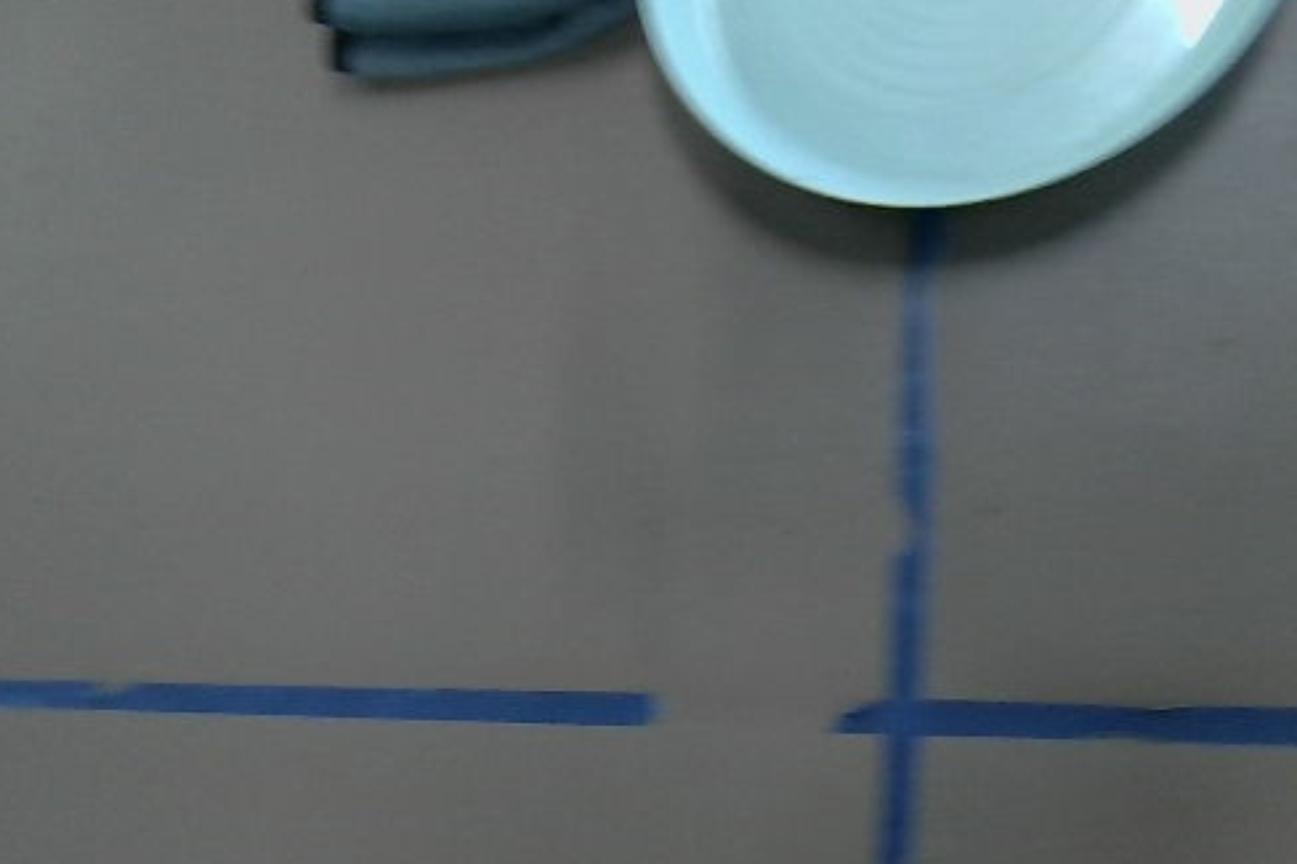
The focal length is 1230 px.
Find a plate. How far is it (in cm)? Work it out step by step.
Location: (878, 81)
Endpoints: (671, 83), (1210, 83)
Apparent span = 1210 − 671 = 539 px
True span ≈ 14.9 cm
Depth = focal length × true span / apparent span = 1230 × 14.9 / 539 = 34.0 cm
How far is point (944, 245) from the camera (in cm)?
35.1
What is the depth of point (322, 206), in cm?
37.7
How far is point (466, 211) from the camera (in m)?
0.370
